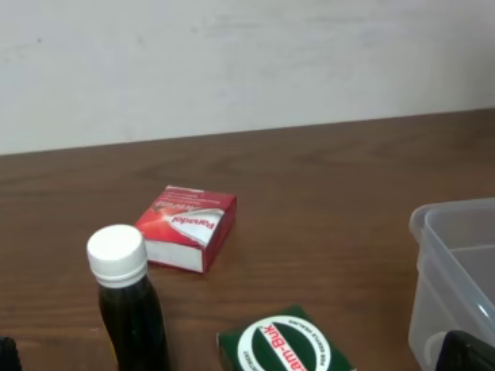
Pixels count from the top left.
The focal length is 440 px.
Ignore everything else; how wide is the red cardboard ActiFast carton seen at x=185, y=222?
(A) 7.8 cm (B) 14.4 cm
(A)
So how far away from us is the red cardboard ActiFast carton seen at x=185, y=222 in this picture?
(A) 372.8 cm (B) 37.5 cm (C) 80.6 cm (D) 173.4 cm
(B)
